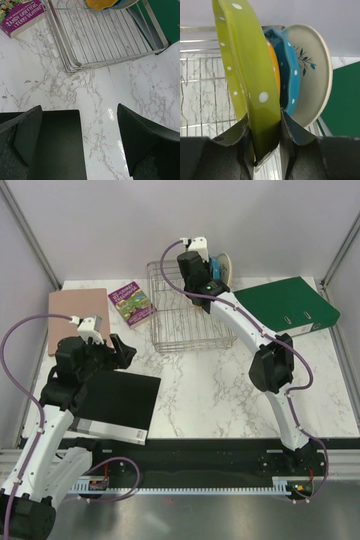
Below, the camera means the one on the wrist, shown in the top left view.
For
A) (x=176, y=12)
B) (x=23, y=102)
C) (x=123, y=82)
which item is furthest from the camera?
(x=176, y=12)

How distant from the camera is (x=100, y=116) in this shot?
0.402m

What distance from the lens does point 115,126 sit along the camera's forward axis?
41.4cm

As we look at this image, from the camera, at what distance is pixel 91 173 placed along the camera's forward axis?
35.1 centimetres

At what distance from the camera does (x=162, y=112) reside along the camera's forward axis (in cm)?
50.6

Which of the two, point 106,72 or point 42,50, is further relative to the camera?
point 106,72

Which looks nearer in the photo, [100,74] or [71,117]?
[71,117]

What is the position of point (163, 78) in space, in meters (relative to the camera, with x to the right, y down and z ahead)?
(0.273, -0.042, 0.558)

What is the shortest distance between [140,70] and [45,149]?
1.285 ft

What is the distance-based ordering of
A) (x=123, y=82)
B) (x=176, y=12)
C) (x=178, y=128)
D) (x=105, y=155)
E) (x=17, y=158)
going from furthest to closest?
1. (x=176, y=12)
2. (x=178, y=128)
3. (x=123, y=82)
4. (x=105, y=155)
5. (x=17, y=158)

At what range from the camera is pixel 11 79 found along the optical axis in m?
0.331

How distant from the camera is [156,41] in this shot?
0.462 meters

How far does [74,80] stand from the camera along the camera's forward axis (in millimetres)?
399

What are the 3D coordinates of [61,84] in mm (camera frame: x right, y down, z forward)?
(-74, -15, 381)

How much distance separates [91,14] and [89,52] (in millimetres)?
149

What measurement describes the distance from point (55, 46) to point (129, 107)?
0.281 metres

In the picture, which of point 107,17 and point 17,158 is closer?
point 17,158

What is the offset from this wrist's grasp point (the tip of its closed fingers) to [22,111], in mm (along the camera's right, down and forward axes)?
(-142, 30, 172)

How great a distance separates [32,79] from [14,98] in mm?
61

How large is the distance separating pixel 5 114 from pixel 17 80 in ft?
0.271

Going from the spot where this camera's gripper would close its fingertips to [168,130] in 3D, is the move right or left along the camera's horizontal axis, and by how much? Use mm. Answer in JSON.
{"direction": "right", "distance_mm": 57}

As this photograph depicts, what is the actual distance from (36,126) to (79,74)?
11.61 inches

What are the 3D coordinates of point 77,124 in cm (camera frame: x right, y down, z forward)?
(-3.2, 8.6, 36.6)

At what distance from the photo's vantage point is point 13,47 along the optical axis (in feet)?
1.158

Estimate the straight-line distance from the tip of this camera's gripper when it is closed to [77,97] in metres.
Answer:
0.242

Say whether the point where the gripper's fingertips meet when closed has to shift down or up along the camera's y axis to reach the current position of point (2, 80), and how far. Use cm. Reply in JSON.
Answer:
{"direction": "up", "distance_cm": 4.0}

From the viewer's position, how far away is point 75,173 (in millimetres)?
330
